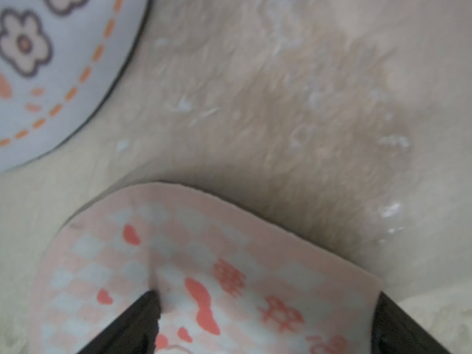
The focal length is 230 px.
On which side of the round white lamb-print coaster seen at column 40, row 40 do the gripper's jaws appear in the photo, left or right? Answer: right
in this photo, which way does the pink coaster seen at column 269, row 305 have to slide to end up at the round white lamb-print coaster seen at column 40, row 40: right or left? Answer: left
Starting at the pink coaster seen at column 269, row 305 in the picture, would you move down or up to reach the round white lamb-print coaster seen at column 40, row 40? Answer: up
